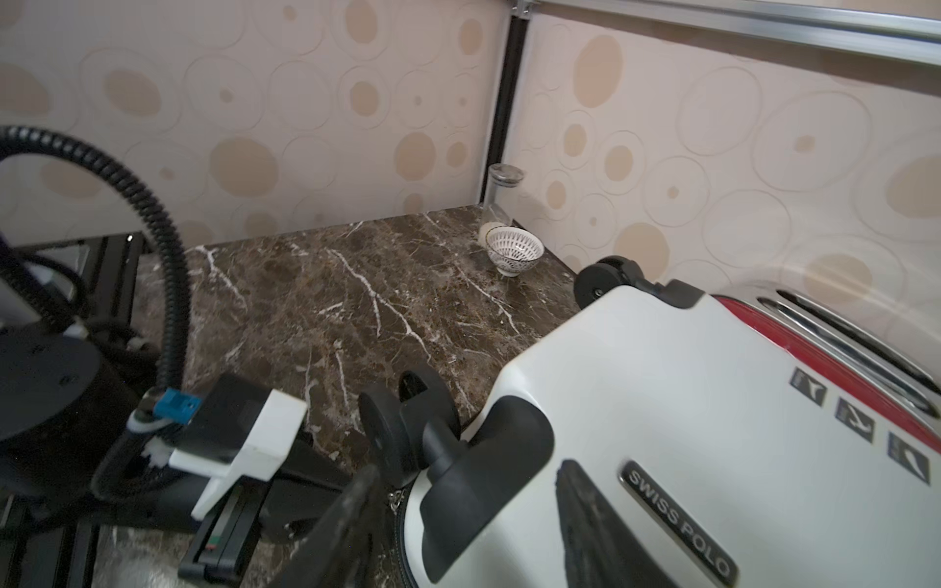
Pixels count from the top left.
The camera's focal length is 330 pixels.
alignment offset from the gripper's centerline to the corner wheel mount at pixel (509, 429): right 20 millimeters and down 48 millimeters
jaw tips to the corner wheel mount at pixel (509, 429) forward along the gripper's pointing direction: 61 millimeters
